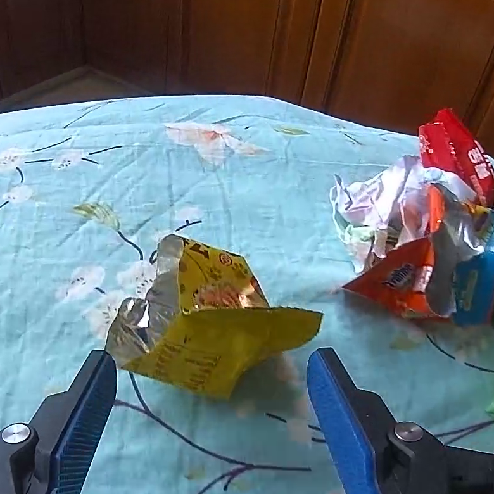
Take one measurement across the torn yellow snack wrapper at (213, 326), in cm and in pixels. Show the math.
Real size ≈ 5.3 cm
Edge pixels: (176, 386), (250, 268)
Size in pixels = sqrt((250 - 176)^2 + (386 - 268)^2) = 139 px
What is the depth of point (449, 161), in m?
0.181
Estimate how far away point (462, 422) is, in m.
0.143
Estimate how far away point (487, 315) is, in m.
0.162
